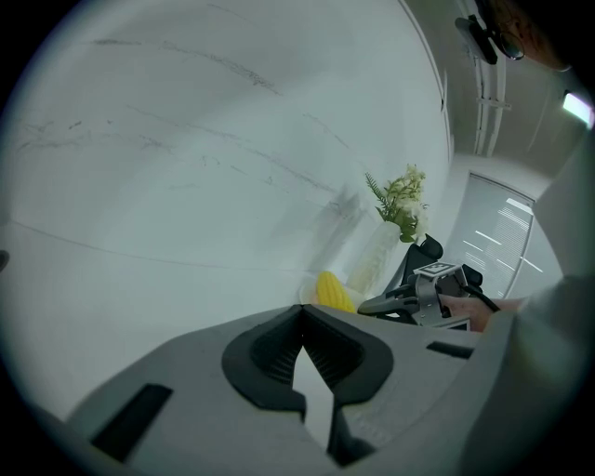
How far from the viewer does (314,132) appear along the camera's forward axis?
228mm

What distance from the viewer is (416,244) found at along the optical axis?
1.101 m

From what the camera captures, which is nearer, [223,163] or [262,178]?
[223,163]

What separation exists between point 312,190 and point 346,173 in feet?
0.346

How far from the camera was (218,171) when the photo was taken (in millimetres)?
180

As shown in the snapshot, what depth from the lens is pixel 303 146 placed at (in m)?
0.231

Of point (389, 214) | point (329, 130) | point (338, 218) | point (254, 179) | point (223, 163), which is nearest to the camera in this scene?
point (223, 163)

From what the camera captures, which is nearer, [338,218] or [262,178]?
[262,178]

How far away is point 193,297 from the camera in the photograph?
0.768 feet

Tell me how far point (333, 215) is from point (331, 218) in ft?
0.034

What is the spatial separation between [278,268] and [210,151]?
0.265m

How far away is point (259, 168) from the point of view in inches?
8.30

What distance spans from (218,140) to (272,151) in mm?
85

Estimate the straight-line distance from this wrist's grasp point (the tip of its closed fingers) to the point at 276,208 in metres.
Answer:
0.189

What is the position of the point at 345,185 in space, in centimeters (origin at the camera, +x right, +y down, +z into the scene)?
(11.5, -12.9, 32.5)

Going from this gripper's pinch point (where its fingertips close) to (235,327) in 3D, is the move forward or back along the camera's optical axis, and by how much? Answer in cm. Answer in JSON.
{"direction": "back", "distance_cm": 3.8}

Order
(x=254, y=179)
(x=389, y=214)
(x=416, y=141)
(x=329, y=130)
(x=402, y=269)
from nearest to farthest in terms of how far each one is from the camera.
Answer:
(x=254, y=179) < (x=329, y=130) < (x=389, y=214) < (x=416, y=141) < (x=402, y=269)

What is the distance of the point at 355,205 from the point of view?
380mm

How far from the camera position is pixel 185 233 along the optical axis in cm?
18.8

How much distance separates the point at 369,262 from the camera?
29.7 cm

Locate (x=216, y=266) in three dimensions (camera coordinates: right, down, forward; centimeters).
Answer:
(-15.5, 5.4, 23.8)

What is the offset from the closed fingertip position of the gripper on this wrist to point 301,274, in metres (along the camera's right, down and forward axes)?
(-0.001, 0.046, 0.258)

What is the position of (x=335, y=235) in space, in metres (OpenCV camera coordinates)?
(0.101, -0.006, 0.384)

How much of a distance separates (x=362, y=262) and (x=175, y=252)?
0.379 m

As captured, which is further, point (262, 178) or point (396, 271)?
point (396, 271)

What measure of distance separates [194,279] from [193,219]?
0.116 metres

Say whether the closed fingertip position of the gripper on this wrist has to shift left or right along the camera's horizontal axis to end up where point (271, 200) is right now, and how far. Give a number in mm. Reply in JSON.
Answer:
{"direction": "left", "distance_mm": 57}
